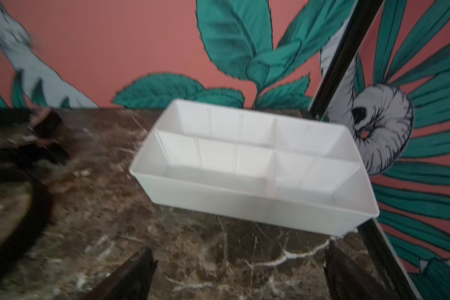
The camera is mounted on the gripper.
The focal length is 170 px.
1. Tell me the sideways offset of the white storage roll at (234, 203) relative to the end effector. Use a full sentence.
Compared with the fingertips, the white storage roll at (234, 203) sits off to the side by 6 mm to the left.
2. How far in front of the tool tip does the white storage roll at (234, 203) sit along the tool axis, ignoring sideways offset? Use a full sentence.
Moving straight along its axis, the tool tip reaches the level of the white storage roll at (234, 203) after 117 mm.
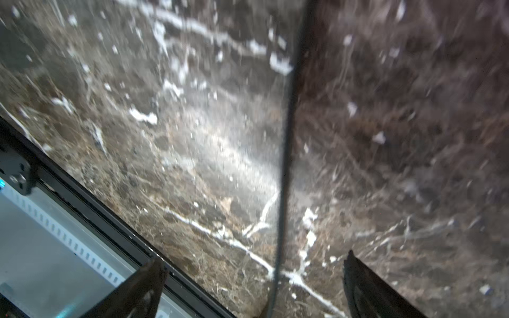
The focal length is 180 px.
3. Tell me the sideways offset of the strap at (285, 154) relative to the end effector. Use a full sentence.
Compared with the fingertips, the strap at (285, 154) sits off to the side by 27 mm to the right.
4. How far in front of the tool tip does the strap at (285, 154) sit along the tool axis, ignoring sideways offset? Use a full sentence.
Moving straight along its axis, the tool tip reaches the level of the strap at (285, 154) after 75 mm.
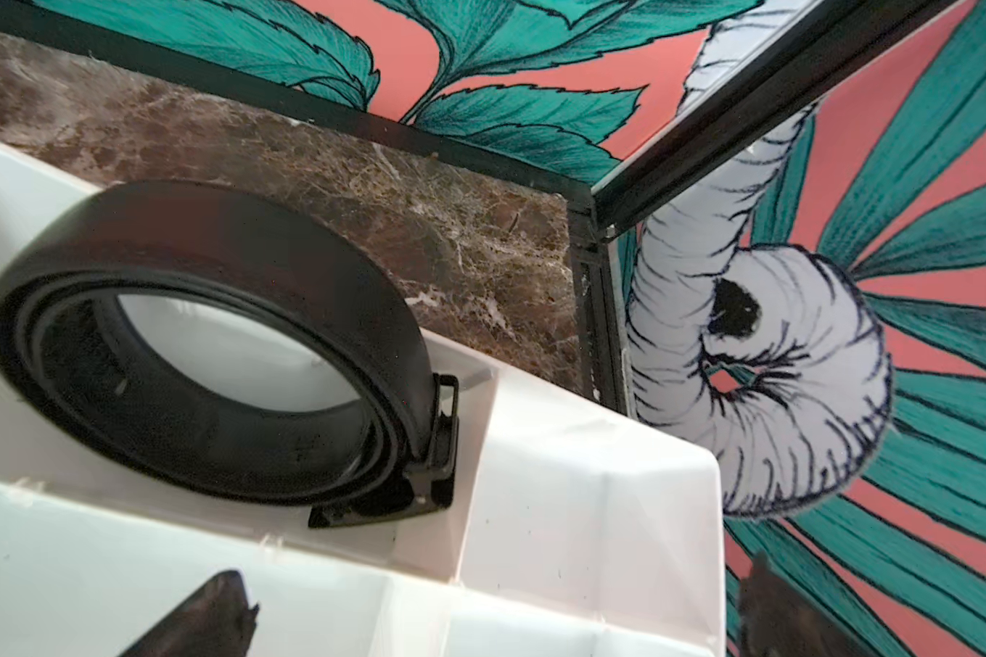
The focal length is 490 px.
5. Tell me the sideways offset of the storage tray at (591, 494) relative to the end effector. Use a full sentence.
Compared with the fingertips, the storage tray at (591, 494) sits off to the side by 53 mm to the right.
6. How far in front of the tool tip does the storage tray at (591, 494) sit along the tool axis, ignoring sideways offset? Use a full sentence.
Moving straight along its axis, the tool tip reaches the level of the storage tray at (591, 494) after 134 mm.
